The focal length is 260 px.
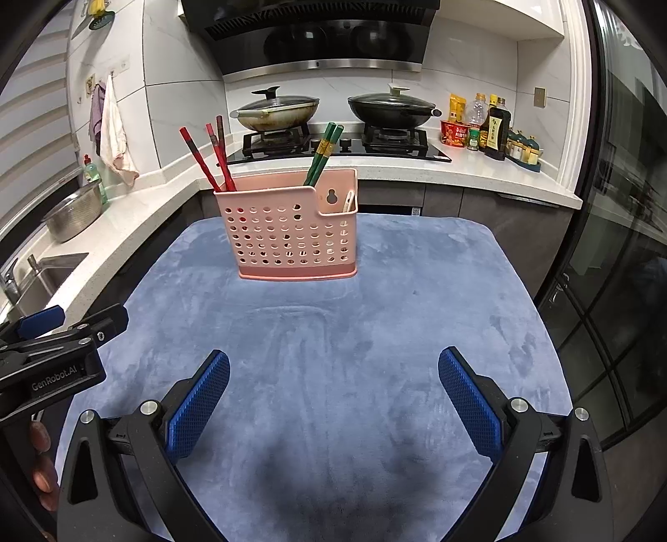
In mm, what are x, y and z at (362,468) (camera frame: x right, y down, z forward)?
(25, 173, 191)

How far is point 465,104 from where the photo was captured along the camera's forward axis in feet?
2.913

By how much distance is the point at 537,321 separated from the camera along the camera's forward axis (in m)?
0.299

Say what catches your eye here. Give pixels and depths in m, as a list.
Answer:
- pink basket (292, 234): 0.333 m
- blue mat (334, 334): 0.311 m

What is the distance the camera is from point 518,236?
28.94 inches

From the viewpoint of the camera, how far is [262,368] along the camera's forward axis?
0.907 feet

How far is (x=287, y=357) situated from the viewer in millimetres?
287

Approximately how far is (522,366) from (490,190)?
58.0 cm

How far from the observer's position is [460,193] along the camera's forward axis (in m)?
0.670

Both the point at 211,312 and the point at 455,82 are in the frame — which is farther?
the point at 455,82

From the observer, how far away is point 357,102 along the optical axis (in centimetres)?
73.2

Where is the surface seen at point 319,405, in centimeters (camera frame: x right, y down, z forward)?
(-1.6, 12.8, 24.4)

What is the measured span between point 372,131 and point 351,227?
729 mm

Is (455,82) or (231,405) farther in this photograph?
(455,82)

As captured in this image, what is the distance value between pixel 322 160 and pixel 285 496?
0.345 meters

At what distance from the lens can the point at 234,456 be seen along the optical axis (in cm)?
19.8

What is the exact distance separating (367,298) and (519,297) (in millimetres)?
252

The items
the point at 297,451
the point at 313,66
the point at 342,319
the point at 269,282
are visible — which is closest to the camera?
the point at 297,451
